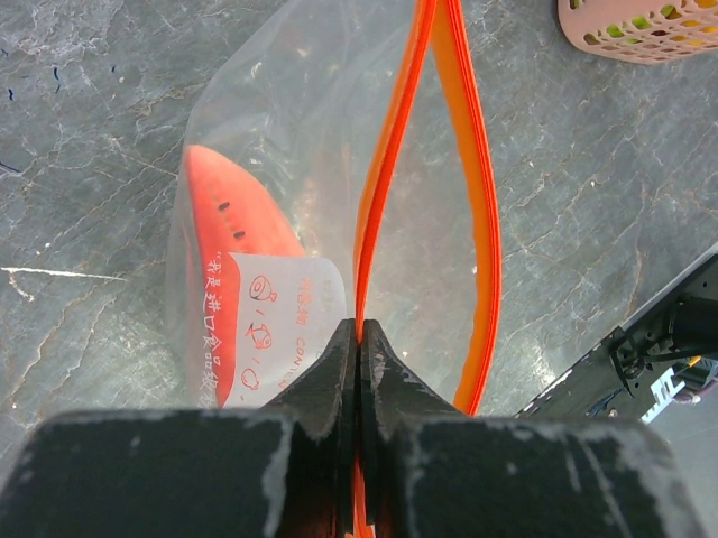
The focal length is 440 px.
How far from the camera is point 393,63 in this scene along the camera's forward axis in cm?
34.1

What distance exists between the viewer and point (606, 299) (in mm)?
452

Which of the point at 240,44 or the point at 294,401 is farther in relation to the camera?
the point at 240,44

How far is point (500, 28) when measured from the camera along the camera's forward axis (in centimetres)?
37.4

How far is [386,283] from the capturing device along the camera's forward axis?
35.7cm

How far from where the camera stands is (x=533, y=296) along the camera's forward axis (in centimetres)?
41.5

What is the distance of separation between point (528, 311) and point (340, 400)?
0.370 metres

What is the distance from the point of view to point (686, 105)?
468 mm

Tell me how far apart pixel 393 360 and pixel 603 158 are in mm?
421

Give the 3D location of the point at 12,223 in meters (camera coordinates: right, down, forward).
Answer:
(-0.214, -0.027, 0.263)

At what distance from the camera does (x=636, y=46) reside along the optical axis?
365 mm

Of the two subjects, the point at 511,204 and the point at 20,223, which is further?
the point at 511,204

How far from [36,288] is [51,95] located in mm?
119

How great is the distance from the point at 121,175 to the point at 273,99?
0.114m

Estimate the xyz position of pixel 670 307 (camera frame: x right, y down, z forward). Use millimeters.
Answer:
(334, 43, 475)

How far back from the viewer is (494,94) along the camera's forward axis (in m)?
0.378

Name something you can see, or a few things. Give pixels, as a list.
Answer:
- clear crinkly zip-top bag (281, 136)
- red-orange zipper strip (485, 202)
- red watermelon wedge (230, 212)

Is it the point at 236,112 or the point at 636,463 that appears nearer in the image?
the point at 636,463
